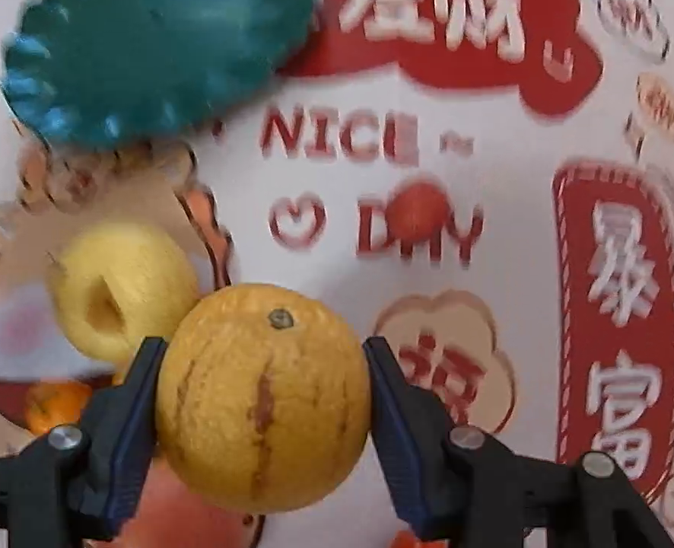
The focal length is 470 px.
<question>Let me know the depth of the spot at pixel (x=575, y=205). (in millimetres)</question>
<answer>Estimated at 253 mm.</answer>
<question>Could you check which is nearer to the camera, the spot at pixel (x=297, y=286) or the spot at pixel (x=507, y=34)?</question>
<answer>The spot at pixel (x=297, y=286) is nearer.</answer>
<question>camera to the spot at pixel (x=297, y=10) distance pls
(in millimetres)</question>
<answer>The camera is 263 mm from the spot at pixel (x=297, y=10).</answer>
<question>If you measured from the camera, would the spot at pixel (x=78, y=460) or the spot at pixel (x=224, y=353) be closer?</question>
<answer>I'd say the spot at pixel (x=78, y=460).</answer>
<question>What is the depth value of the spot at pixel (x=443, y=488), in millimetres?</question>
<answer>Maybe 74 mm.</answer>
